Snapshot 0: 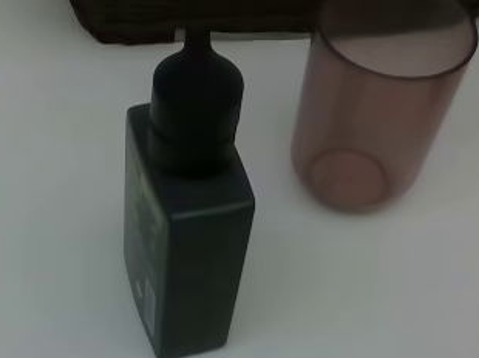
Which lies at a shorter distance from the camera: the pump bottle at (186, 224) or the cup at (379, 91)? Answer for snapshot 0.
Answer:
pump bottle
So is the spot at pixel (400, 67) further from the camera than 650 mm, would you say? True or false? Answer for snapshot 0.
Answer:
False
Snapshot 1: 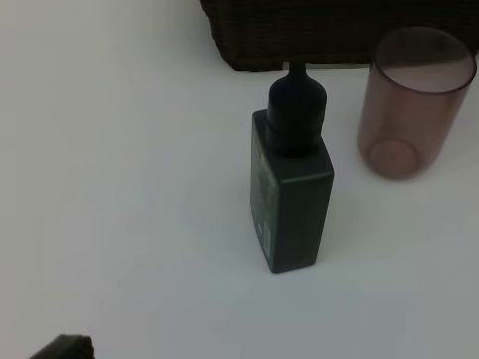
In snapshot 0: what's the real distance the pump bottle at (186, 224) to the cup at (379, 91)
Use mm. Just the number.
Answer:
113
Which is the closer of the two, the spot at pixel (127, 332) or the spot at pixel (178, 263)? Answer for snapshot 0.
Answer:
spot at pixel (178, 263)
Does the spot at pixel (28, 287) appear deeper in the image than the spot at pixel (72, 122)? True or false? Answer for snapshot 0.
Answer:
False
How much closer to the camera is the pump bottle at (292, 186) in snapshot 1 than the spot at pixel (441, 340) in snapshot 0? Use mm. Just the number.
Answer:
96
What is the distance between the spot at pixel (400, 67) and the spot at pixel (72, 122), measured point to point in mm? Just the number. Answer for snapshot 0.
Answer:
174
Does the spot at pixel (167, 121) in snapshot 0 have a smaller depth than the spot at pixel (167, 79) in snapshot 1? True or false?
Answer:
True
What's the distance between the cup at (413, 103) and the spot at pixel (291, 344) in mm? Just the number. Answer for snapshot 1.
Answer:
174
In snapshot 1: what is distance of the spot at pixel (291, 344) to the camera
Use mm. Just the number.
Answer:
376
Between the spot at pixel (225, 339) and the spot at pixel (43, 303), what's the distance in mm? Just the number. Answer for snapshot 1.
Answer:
121
